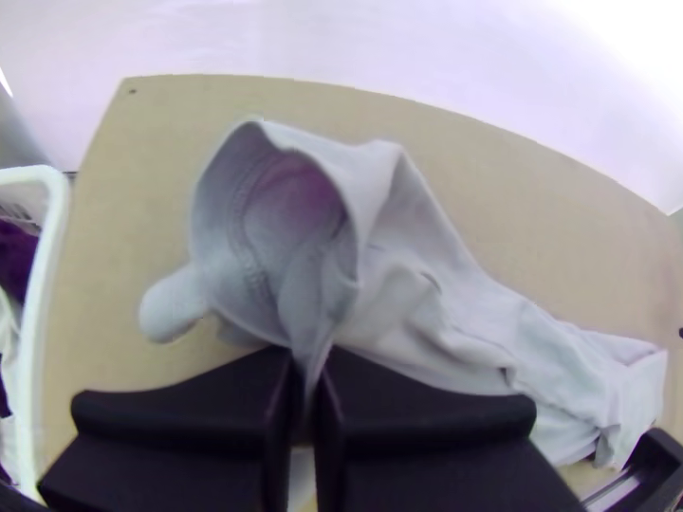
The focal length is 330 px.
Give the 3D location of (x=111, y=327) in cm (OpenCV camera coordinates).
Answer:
(-16.6, 5.2, 19.1)

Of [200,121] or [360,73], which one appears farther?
[360,73]

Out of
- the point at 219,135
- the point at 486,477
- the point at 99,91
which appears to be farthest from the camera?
the point at 99,91

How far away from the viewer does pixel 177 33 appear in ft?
1.08

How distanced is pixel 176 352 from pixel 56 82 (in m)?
0.54

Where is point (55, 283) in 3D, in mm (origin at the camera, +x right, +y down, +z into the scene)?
(-227, 21, 187)

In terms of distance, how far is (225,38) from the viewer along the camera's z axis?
1.158 ft

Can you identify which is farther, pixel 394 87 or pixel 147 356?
pixel 394 87

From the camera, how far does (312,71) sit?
16.66 inches

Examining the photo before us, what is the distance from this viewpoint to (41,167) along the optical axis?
0.20 metres

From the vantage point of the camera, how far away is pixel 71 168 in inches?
22.38

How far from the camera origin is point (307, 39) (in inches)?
14.54

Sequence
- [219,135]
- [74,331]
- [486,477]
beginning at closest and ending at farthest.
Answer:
[486,477] → [74,331] → [219,135]

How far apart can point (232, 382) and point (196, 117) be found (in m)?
0.28

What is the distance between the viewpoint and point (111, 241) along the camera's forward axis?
0.21m

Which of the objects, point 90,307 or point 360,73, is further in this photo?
point 360,73

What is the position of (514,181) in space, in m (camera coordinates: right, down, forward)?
(0.203, -0.086, 0.336)

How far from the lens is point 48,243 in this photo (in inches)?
7.26

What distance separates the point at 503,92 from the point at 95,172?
565 millimetres

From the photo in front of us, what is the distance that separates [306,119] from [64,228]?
242 mm

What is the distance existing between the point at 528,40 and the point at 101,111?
2.349ft

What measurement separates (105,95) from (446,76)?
55.8cm

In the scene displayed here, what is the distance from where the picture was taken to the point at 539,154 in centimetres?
37.3
